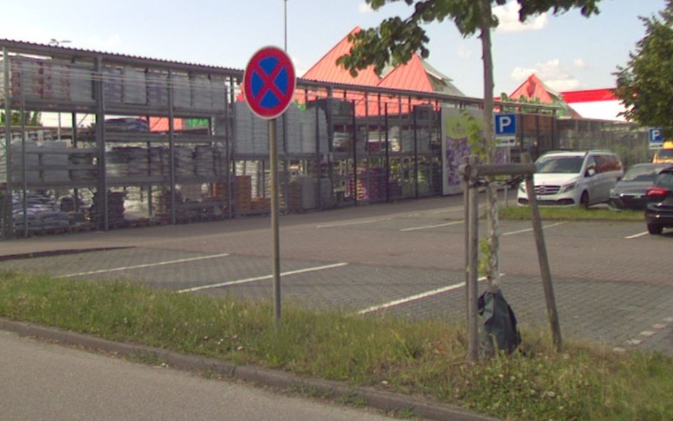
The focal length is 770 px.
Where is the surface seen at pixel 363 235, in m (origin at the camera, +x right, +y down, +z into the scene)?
(0.59, 0.56, 18.51)

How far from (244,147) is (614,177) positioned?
39.5ft

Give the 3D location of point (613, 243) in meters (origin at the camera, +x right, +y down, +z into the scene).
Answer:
(5.12, 0.58, 15.48)

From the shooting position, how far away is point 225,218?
24232mm

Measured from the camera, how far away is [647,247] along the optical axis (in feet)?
48.5

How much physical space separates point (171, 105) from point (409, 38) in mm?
17399

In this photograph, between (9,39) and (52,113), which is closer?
(9,39)

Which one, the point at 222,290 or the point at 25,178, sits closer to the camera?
the point at 222,290

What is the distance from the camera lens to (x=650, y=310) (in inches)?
330

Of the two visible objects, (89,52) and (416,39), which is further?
(89,52)

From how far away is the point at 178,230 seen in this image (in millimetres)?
20616

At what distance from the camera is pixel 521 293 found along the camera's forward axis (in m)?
9.55

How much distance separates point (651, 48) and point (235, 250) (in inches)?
480

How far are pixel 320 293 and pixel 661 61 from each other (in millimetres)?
14133

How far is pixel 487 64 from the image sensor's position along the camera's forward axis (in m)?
5.44

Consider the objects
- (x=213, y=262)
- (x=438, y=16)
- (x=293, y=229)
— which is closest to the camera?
(x=438, y=16)

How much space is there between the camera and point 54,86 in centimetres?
1864

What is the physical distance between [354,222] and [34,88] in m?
9.86

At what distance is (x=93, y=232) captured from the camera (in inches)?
775

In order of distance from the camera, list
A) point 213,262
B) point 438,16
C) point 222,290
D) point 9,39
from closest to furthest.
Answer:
point 438,16 → point 222,290 → point 213,262 → point 9,39

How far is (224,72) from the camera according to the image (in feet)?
79.0

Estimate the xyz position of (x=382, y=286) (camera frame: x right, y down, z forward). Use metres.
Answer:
(0.55, 0.93, 10.11)

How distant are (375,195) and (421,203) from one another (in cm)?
234
